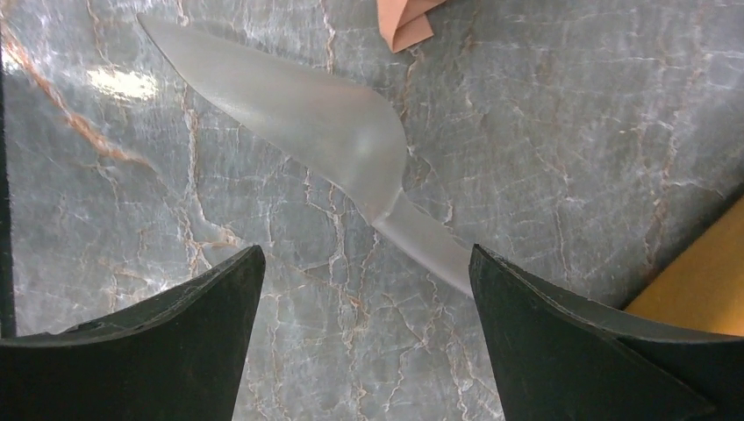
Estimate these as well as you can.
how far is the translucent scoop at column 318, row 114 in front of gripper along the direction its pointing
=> 2.9 in
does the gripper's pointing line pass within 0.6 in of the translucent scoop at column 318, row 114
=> no
